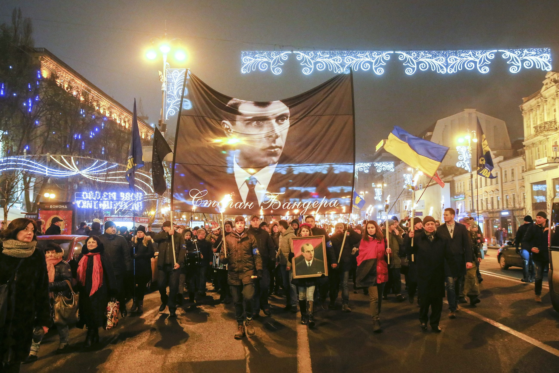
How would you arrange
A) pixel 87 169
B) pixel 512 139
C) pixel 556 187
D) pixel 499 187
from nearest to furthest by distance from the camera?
pixel 87 169 → pixel 556 187 → pixel 499 187 → pixel 512 139

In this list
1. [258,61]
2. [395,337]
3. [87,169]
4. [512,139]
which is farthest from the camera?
[512,139]

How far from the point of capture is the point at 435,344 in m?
5.88

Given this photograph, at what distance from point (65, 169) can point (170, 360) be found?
32.2m

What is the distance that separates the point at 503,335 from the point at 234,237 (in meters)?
4.45

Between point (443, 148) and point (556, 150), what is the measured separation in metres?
39.5

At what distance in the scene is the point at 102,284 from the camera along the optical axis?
643cm

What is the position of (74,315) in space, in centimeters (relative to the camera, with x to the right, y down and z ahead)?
(-292, 184, 594)

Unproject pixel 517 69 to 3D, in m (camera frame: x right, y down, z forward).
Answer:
(7.78, -3.82, 13.59)

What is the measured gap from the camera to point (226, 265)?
8953mm

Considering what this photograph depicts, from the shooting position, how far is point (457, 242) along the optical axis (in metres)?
8.12

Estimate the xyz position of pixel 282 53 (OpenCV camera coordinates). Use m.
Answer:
(0.10, -4.84, 15.14)

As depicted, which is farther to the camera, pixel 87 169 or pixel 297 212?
pixel 87 169

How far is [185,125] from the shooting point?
264 inches

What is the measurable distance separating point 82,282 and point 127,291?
263cm

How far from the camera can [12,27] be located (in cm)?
2748

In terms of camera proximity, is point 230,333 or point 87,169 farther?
point 87,169

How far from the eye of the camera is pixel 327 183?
6.59m

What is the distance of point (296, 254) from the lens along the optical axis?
7523 millimetres

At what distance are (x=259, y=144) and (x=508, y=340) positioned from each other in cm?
475

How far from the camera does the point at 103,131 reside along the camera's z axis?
42312 mm

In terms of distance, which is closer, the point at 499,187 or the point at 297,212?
the point at 297,212

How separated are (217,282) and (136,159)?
4.64m
